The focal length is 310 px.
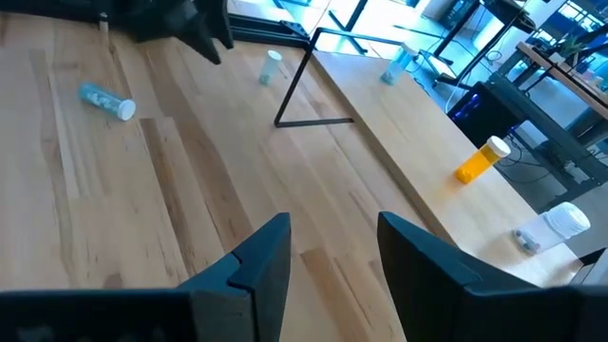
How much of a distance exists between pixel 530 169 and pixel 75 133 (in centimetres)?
347.3

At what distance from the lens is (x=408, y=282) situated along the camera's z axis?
81 mm

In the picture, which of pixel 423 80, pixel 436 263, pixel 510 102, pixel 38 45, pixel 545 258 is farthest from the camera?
pixel 423 80

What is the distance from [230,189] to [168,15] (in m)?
0.21

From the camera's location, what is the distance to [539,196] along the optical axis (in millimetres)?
2791

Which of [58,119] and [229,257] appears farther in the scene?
[58,119]

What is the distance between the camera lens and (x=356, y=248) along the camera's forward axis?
435 mm

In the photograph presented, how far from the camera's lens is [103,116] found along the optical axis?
15.47 inches

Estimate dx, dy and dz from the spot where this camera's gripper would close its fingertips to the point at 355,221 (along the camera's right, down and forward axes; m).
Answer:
(0.058, 0.057, 0.357)

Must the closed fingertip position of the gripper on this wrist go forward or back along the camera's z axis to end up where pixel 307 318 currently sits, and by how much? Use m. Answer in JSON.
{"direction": "forward", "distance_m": 0.232}

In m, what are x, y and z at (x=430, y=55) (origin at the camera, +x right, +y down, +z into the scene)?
(1.408, -1.360, 3.576)

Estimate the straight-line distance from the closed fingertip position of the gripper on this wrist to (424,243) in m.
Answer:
0.04

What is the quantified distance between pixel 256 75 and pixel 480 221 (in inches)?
18.09

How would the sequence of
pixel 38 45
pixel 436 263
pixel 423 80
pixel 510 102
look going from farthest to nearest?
pixel 423 80
pixel 510 102
pixel 38 45
pixel 436 263

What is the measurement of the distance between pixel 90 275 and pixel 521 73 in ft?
12.14

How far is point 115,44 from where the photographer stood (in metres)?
0.48

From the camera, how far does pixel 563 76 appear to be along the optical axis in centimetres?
229.3

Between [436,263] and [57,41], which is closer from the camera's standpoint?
[436,263]

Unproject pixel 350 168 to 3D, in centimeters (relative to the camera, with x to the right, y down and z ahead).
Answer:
(7.0, -0.6, 54.2)

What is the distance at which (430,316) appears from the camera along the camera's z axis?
0.231 feet

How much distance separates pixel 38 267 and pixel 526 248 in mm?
488

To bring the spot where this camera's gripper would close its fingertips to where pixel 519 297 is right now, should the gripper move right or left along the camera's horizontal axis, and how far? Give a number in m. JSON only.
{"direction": "right", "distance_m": 0.020}

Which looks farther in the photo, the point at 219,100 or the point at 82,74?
the point at 219,100

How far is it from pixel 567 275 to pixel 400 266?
0.39 m

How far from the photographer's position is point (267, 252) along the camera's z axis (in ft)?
0.24

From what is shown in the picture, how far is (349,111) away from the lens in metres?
0.39

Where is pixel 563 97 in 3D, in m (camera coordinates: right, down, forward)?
(2.286, -0.673, 2.747)
